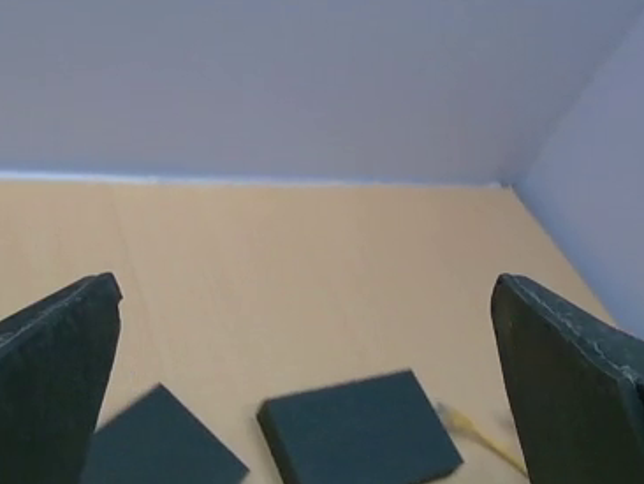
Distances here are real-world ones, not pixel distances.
Q: Please compute the straight-line distance between the point at (440, 122) and the point at (266, 176).
A: About 234 mm.
Q: Estimate the camera's range to the point at (611, 125).
A: About 908 mm.
Q: How far is the point at (256, 284) away from the point at (428, 127)?
A: About 323 mm.
Q: Please verify whether the lens is less than 350 mm from the point at (256, 284).
A: No.
Q: distance between the point at (377, 187) and the point at (611, 125)?
A: About 326 mm.
Q: Estimate the distance from the camera to the point at (428, 127).
A: About 864 mm.
